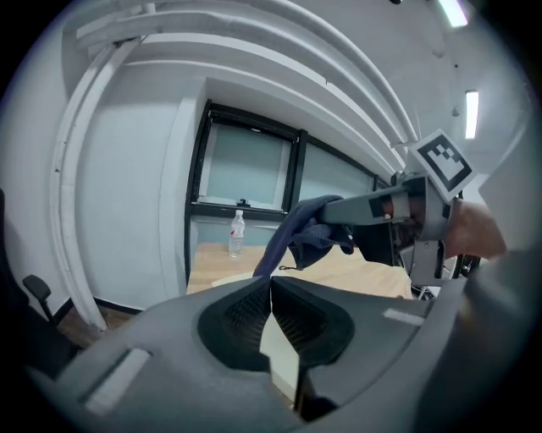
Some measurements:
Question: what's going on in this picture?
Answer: a wide fisheye view from a gripper shows another gripper with a black and white marker holding a dark blue cloth over a wooden table, with a plastic bottle and windows behind it.

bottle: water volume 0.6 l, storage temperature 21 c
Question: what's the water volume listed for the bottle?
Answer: 0.6 l

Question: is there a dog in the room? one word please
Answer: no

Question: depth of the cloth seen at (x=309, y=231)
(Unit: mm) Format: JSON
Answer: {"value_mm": 138}

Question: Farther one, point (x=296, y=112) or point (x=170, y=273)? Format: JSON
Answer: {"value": "point (x=296, y=112)"}

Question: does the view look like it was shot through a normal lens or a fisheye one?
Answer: a fisheye lens

